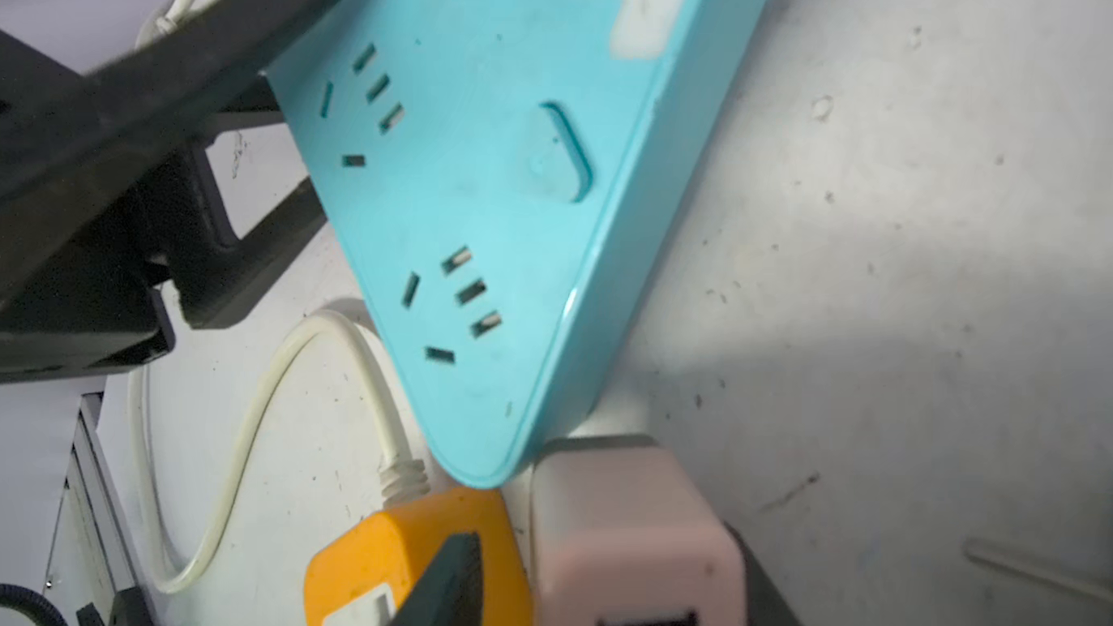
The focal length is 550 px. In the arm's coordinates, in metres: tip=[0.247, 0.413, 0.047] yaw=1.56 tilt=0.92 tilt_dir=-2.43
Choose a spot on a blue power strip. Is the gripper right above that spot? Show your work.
Blue power strip: at (499, 151)
Going straight down, the gripper lands at: (665, 519)
Error right in the image: about -0.002 m
Error up in the image: about 0.064 m
Image right, in the arm's axes = (cos(yaw), sin(yaw)) = (cos(1.56), sin(1.56)) = (0.011, 1.000)
Image up, in the arm's axes = (-sin(yaw), cos(yaw)) = (-1.000, 0.011)
Move = error right * image right + error up * image up = -0.002 * (0.011, 1.000) + 0.064 * (-1.000, 0.011) = (-0.064, -0.001) m
Target = tip + move = (0.247, 0.413) + (-0.064, -0.001) = (0.183, 0.412) m
Distance to move = sqrt((-0.064)^2 + (-0.001)^2) = 0.064 m
Lined up (within 0.02 m)? 0.064 >= 0.02, so no
